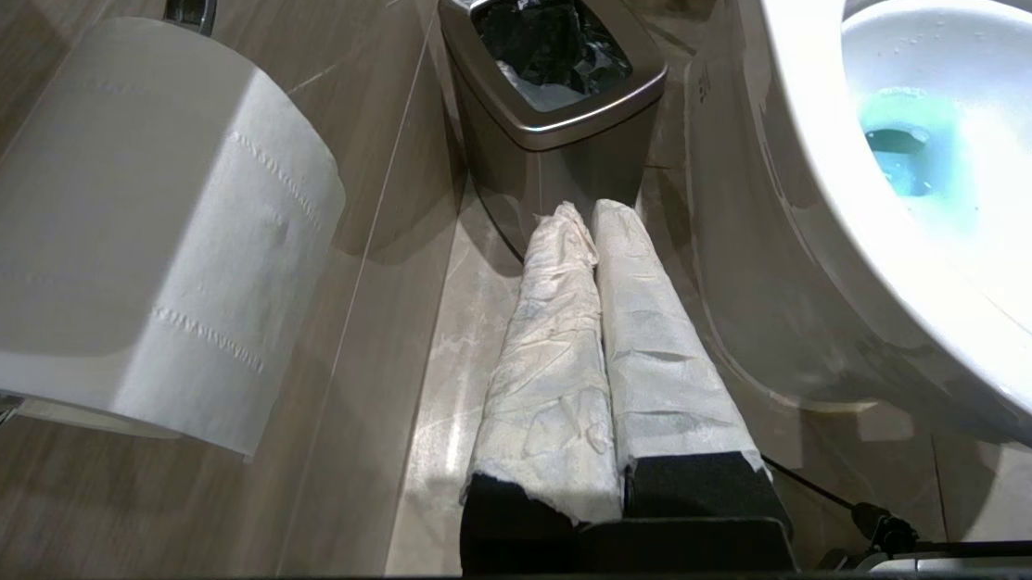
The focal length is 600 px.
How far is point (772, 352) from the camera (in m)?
0.604
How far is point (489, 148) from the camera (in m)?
0.645
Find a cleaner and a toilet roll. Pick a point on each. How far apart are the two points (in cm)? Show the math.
Cleaner: pixel (900, 147), depth: about 62.3 cm
Toilet roll: pixel (141, 221), depth: about 14.4 cm
Offset across the image: about 49.1 cm
Depth offset = 62.3 - 14.4 = 47.9 cm
Straight-line distance = sqrt(offset across the image^2 + depth offset^2) = sqrt(49.1^2 + 47.9^2) = 68.6 cm
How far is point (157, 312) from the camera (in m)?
0.142
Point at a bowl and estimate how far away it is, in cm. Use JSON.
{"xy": [798, 103], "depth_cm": 41.0}
